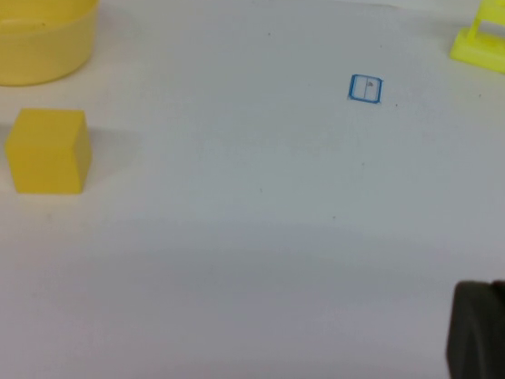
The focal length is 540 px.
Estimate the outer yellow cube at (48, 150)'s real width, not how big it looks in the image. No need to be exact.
0.05 m
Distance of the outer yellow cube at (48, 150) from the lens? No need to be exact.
0.31 m
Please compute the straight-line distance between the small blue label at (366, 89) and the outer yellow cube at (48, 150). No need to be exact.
0.25 m
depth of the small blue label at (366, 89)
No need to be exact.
0.45 m
